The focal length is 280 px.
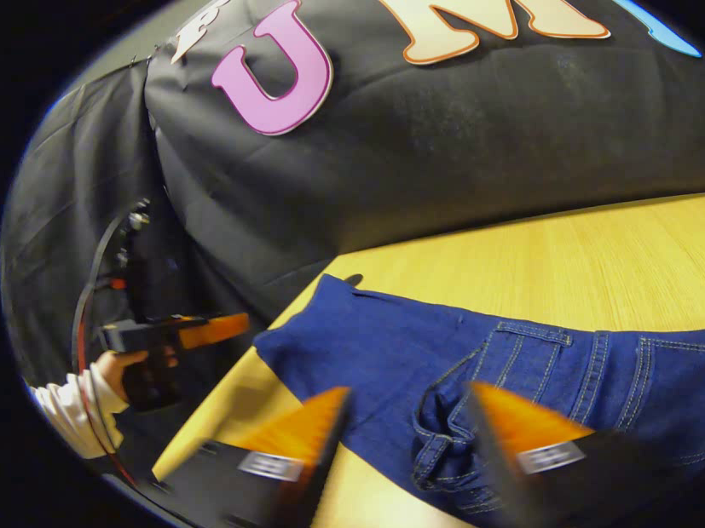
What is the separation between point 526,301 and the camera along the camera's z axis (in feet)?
0.824

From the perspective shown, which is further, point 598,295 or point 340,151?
point 340,151

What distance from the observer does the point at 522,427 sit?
7.0cm

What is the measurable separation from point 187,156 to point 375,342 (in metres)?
0.695

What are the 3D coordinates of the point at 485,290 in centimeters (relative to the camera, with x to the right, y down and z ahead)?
(15.9, 3.7, 30.3)

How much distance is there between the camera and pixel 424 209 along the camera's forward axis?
48.0 cm

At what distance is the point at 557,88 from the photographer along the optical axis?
0.785 ft

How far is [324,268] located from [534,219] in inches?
19.11

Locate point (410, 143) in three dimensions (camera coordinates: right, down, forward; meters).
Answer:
(0.087, -0.229, 0.413)

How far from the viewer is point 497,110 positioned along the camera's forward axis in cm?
31.2

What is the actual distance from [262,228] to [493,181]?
0.541 metres

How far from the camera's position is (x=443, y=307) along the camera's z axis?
0.995 feet

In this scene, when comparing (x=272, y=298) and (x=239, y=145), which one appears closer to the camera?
(x=239, y=145)

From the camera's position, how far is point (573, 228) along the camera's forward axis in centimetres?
30.5

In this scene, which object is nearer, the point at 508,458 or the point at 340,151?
the point at 508,458

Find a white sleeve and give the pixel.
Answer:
[83, 393]

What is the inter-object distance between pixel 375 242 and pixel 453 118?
32.0 centimetres

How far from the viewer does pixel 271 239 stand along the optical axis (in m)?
0.691

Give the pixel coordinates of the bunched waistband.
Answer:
[441, 436]
